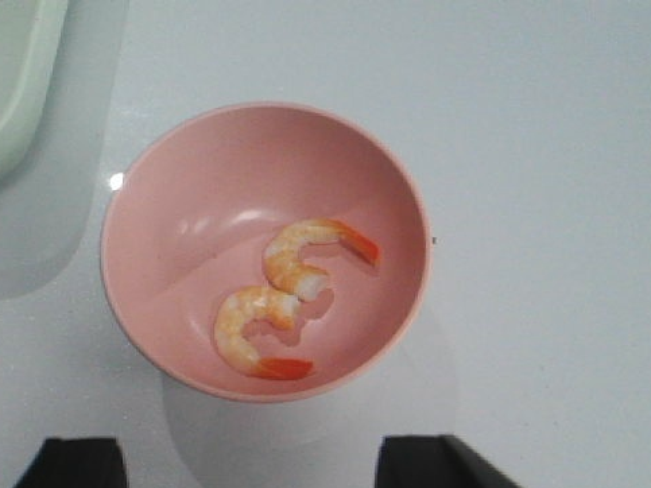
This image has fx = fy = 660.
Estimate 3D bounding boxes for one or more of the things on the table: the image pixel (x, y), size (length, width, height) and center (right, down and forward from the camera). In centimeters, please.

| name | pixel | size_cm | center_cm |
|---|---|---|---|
| pink bowl | [189, 224] | [13.2, 13.1, 6.1] | [-2.8, 1.2, 30.3] |

